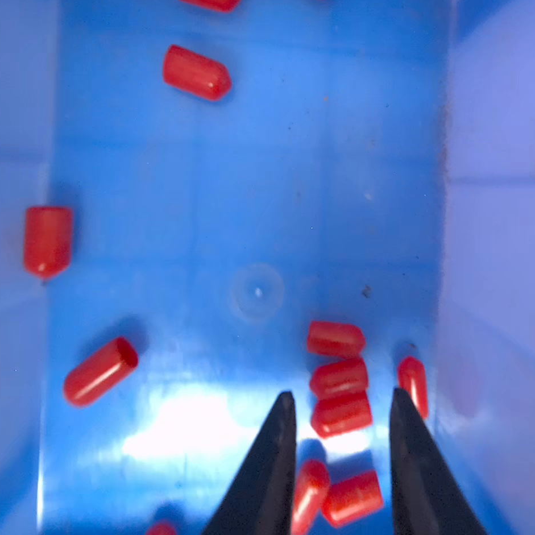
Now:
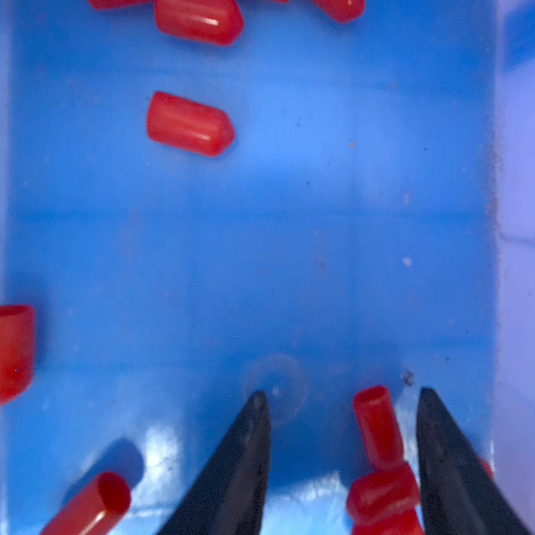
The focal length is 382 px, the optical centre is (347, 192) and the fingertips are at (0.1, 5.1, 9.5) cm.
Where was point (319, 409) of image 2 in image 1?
[294, 308]
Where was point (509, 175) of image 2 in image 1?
[455, 128]
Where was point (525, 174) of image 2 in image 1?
[465, 126]
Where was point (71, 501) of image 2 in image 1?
[95, 358]
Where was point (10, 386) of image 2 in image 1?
[54, 265]
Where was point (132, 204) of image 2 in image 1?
[149, 135]
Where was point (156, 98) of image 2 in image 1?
[171, 50]
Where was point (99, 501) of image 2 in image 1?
[117, 356]
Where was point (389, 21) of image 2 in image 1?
out of view
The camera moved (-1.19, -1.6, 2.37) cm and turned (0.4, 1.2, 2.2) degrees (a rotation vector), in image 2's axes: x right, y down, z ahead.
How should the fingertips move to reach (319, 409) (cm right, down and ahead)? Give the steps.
Same point in image 1: (294, 308)
Lens distortion: small
With the camera's turn undone = (294, 308) rotated by (-0.4, -1.2, -2.2) degrees = (290, 313)
Disparity in y = 313 - 409 = -96 px
Pixels from centre = 313 - 192 = 121 px
Depth = (focal length · move down - pixels from centre · move ahead) / disparity = (382 · (-1.6) - 121 · 2.37) / (-96) = (-611.2 - 286.77) / (-96) = -897.97 / (-96) = 9.4 cm
Right of the camera ≈ -0.7 cm
Down from the camera ≈ 5.0 cm
Offset = (right, down, depth) - fingertips = (-0.7, 5.0, 9.4) - (0.1, 5.1, 9.5) = (-0.8, -0.1, -0.1) cm
Between the fingers? yes
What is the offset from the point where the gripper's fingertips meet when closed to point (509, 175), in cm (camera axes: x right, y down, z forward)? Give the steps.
Same point in image 1: (455, 128)
Lens distortion: small
With the camera's turn undone = (455, 128) rotated by (-0.4, -1.2, -2.2) degrees = (444, 127)
Disparity in x = 444 - 509 = -65 px
Pixels from centre = 444 - 347 = 97 px
Depth = (focal length · move right - pixels from centre · move ahead) / disparity = (382 · (-1.19) - 97 · 2.37) / (-65) = (-454.58 - 229.89) / (-65) = -684.47 / (-65) = 10.5 cm
Right of the camera = (x - centre x) · depth / focal length = (509 - 347) · 10.5 / 382 = 4.5 cm
Down from the camera = (y - centre y) · depth / focal length = (175 - 192) · 10.5 / 382 = -0.5 cm
Offset = (right, down, depth) - fingertips = (4.5, -0.5, 10.5) - (0.1, 5.1, 9.5) = (4.4, -5.6, 1.0) cm
Between the fingers? no
